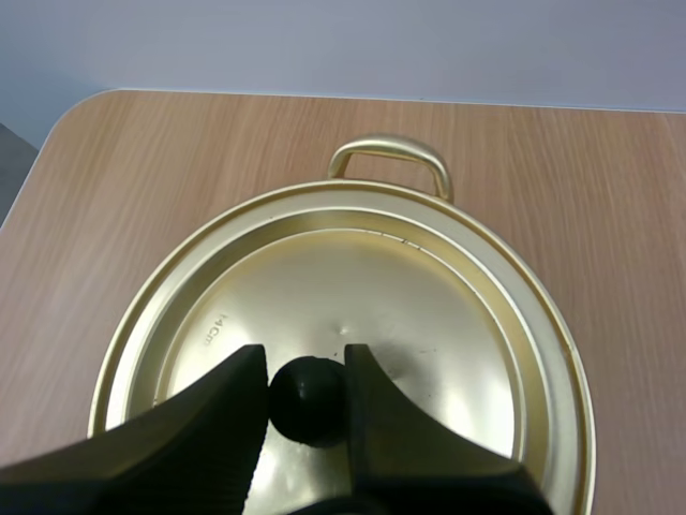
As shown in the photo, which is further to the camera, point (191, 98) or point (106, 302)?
point (191, 98)

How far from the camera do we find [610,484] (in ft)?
0.62

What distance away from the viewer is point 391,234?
0.539ft

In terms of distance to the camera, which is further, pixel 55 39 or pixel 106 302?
pixel 55 39

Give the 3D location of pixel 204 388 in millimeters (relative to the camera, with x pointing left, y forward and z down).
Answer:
(32, 91, 29)

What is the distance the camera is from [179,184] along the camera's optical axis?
278mm

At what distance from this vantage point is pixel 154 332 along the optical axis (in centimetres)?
15.8

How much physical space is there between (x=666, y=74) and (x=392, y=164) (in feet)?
0.54

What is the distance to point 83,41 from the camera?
0.28 m

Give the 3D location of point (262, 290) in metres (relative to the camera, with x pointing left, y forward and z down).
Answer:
(0.035, 0.164, 0.013)

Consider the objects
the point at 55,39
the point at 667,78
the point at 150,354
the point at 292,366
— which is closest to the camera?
the point at 292,366

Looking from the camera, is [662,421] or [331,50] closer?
[662,421]

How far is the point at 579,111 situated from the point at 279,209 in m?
0.22

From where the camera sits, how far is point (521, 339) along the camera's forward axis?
144 millimetres

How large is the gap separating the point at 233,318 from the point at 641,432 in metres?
0.20

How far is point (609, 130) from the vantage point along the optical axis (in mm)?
262

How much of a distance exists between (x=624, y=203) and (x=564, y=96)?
7.8 centimetres

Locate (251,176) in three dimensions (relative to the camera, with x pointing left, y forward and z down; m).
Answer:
(0.065, 0.274, -0.053)

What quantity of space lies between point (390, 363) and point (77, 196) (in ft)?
0.83

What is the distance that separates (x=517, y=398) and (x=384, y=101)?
0.22m

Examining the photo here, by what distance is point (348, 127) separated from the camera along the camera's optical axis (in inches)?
11.10

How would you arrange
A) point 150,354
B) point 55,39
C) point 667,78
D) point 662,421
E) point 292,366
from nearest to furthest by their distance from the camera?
point 292,366 → point 150,354 → point 662,421 → point 667,78 → point 55,39

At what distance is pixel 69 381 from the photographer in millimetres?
233
